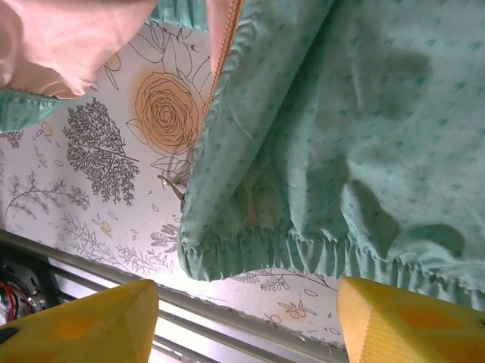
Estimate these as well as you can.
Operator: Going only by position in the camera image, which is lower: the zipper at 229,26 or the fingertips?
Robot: the fingertips
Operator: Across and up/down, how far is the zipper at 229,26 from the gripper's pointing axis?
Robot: left: 0.6 cm and up: 7.7 cm
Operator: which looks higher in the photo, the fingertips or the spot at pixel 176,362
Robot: the fingertips
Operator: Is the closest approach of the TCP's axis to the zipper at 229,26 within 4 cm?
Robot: no
